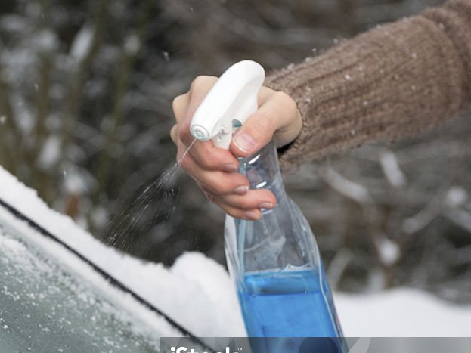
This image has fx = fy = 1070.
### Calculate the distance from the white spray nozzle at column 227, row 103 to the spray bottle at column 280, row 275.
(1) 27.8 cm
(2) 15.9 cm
(2) 15.9 cm

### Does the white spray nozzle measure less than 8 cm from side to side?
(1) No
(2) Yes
(2) Yes

